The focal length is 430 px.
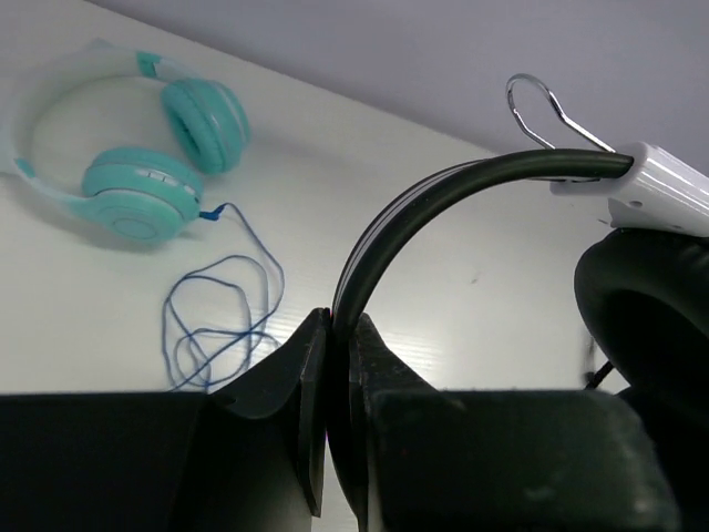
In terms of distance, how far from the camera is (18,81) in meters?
0.387

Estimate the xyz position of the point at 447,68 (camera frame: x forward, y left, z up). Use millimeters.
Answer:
(469, -97, 222)

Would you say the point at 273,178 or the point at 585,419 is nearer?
the point at 585,419

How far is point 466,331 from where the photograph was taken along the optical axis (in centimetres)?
47.5

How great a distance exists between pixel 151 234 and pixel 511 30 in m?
0.385

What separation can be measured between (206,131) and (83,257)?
14.9 centimetres

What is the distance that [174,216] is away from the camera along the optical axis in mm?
346

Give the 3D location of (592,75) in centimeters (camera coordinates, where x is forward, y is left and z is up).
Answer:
(45.8, -25.0, 21.0)

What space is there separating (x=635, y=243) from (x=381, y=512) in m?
0.153

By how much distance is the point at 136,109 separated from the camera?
0.417m

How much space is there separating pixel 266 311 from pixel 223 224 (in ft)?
0.309

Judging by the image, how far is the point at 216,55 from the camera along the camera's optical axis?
470 mm

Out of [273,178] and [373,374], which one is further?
[273,178]

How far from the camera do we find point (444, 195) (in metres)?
0.125

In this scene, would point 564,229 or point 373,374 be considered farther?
point 564,229

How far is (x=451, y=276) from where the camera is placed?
49.0cm

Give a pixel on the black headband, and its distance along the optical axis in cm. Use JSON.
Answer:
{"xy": [443, 194], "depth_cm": 12.5}

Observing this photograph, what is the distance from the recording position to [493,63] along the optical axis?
45.8 centimetres
